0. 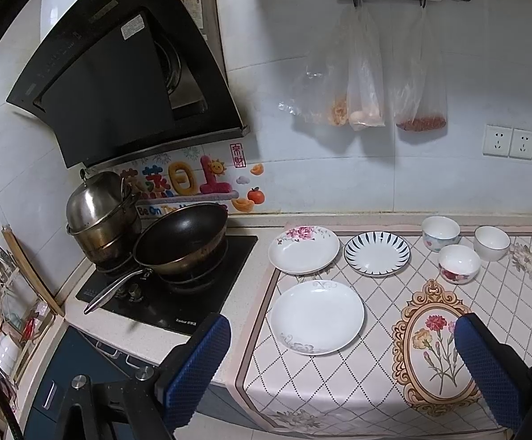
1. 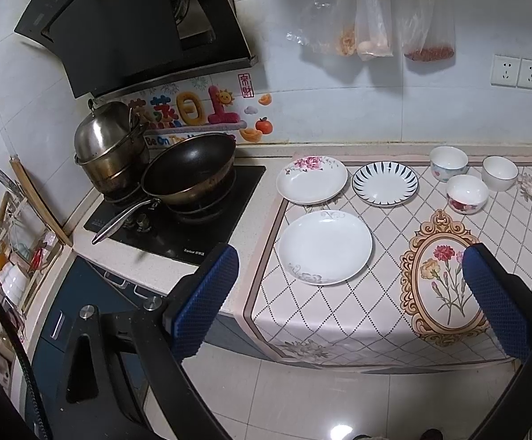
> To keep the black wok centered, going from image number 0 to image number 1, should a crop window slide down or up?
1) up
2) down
1
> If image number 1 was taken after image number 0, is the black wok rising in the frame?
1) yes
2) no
1
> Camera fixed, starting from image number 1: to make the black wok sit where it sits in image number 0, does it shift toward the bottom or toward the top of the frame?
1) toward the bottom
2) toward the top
1
